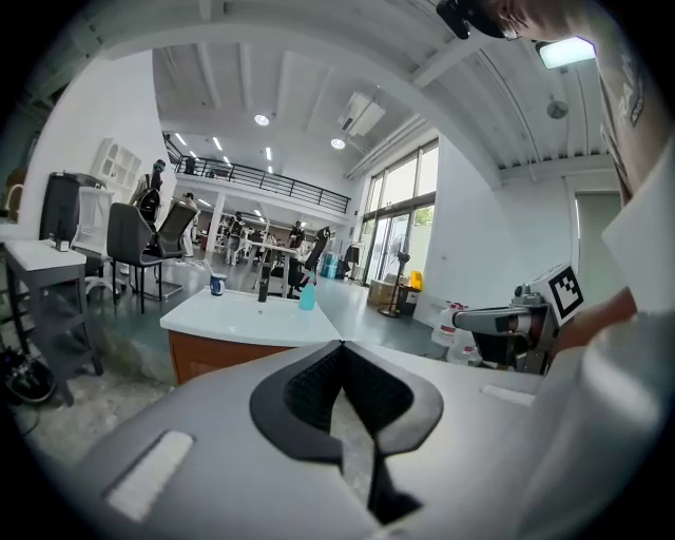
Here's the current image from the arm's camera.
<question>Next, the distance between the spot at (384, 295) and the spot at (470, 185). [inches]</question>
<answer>102.6</answer>
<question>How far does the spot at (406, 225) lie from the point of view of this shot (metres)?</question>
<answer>3.946</answer>
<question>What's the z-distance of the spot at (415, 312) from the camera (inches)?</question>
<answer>107.7</answer>
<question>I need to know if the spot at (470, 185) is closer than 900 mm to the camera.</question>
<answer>no</answer>
